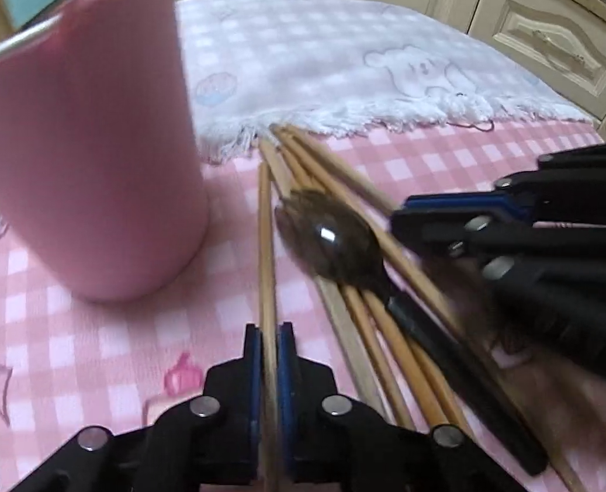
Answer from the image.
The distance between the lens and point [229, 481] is 0.064 meters.
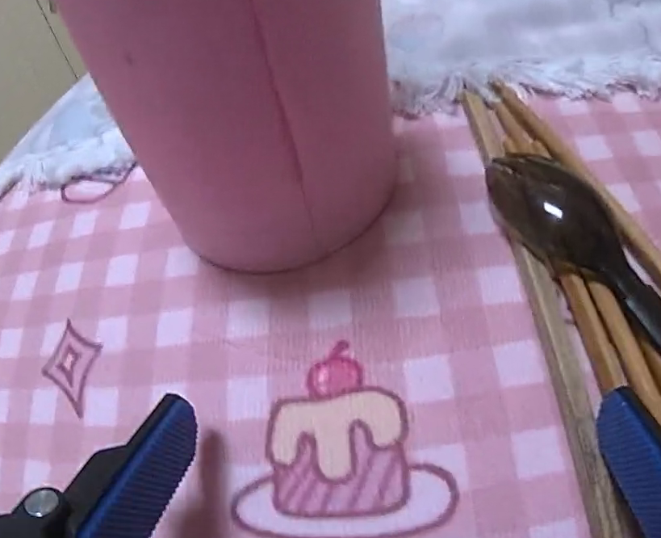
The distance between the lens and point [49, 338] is 0.153 meters.
